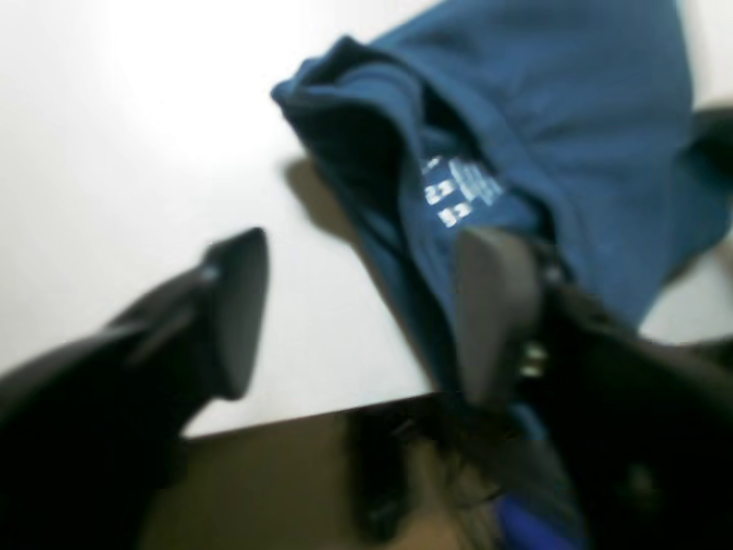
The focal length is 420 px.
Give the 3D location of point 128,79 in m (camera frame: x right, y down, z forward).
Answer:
(-0.099, -0.081, 0.173)

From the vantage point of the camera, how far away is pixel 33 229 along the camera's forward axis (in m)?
0.161

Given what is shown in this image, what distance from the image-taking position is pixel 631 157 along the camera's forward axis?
22.7 centimetres

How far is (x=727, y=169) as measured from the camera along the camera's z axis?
239 millimetres

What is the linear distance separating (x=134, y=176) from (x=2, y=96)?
5.5 centimetres

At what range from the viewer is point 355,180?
0.599 ft

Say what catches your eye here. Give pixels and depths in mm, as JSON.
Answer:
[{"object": "cloth", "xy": [558, 114], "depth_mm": 218}, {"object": "label", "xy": [458, 190], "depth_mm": 201}]

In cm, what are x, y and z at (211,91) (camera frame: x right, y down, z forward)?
(-6.7, -8.0, 18.2)

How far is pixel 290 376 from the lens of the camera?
18.6 centimetres

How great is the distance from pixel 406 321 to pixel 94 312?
0.435 ft

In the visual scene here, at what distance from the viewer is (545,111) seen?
216 millimetres

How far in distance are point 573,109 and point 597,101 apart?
1.7 centimetres

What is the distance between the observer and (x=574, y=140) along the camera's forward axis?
0.221 meters

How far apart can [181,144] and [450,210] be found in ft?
0.405

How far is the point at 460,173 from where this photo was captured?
0.203 meters
